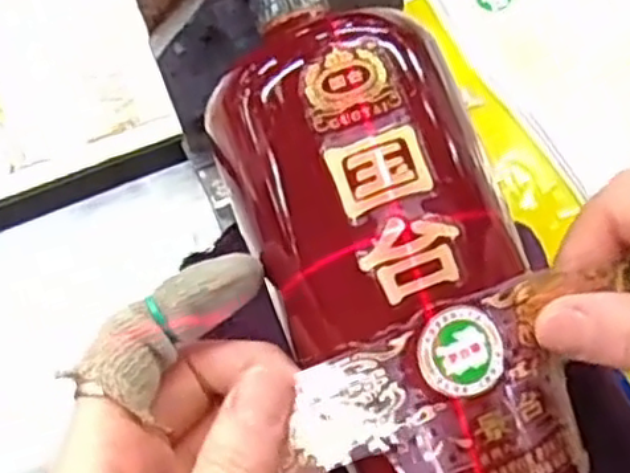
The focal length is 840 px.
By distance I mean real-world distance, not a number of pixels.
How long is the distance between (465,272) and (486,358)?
0.083 feet

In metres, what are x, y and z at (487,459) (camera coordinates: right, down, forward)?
(0.049, 0.063, 0.241)

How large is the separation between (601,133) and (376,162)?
0.170m

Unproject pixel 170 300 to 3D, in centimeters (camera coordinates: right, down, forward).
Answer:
(-4.4, 1.9, 25.5)

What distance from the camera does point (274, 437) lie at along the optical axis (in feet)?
0.784

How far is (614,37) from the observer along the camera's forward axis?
1.279 ft

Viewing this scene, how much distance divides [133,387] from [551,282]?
0.128 metres

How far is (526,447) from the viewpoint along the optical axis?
0.245 meters

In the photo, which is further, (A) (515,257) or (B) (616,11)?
(B) (616,11)

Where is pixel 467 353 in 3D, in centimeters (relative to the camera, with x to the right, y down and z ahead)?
(4.3, 3.3, 24.0)

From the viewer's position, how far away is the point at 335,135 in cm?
24.4

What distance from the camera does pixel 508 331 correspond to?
0.814ft

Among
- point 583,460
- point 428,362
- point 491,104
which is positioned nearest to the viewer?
point 428,362

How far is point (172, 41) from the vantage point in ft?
0.998

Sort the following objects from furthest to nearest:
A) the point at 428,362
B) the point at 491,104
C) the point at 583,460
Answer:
the point at 491,104
the point at 583,460
the point at 428,362

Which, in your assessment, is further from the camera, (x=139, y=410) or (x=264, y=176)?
(x=264, y=176)

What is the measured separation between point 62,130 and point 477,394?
0.246 meters

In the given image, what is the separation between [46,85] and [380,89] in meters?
0.217

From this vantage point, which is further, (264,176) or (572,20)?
(572,20)

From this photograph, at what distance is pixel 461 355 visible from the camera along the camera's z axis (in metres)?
0.240

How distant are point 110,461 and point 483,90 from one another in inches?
9.63

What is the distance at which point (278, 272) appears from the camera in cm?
26.8

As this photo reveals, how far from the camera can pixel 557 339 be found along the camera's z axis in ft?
0.815
